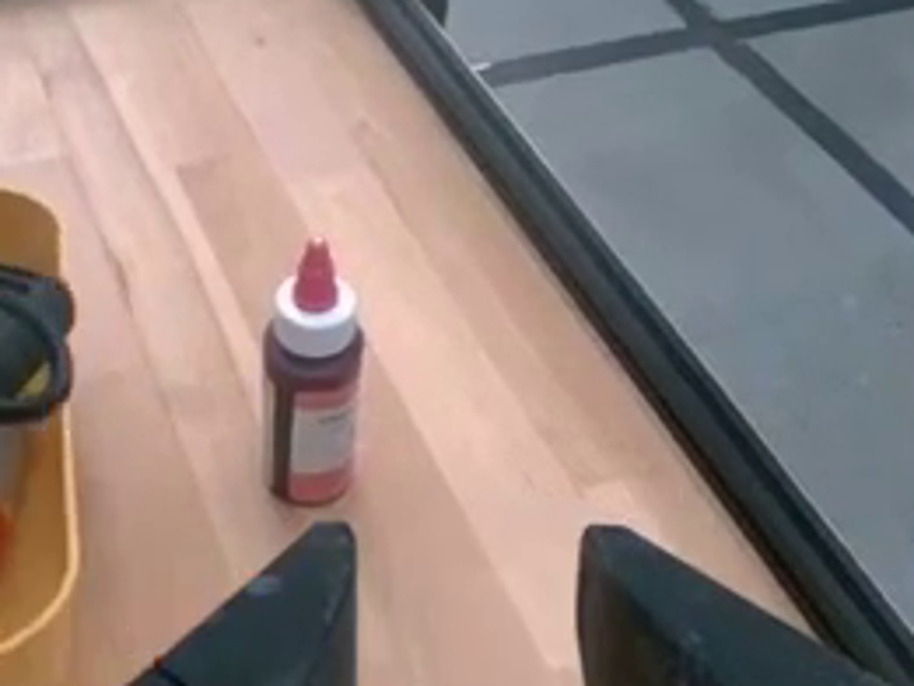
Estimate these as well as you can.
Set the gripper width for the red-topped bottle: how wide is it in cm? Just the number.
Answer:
3.1
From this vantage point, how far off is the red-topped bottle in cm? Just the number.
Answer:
37.9
